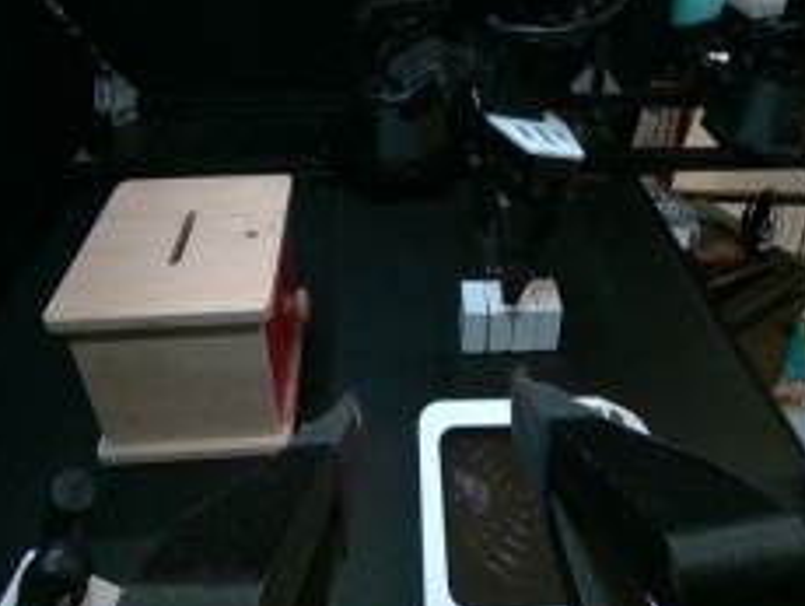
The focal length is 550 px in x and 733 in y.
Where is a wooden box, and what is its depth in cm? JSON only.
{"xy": [183, 313], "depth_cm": 36.9}
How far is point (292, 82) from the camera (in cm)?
87.1
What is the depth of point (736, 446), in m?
0.456
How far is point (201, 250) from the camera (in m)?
0.413
